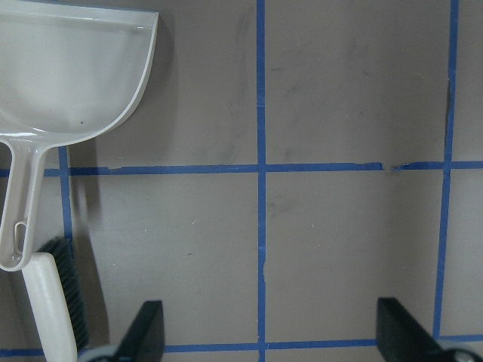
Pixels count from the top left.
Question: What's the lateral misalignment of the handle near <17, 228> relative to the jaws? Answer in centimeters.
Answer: Left 24.7 cm

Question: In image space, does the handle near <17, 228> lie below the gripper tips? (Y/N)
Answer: N

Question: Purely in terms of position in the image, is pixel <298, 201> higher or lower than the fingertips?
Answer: Higher

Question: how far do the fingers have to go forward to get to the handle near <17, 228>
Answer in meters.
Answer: 0.202 m

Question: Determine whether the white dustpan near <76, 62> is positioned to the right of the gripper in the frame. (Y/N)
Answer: N

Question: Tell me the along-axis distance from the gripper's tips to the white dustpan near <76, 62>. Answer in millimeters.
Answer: 275 mm

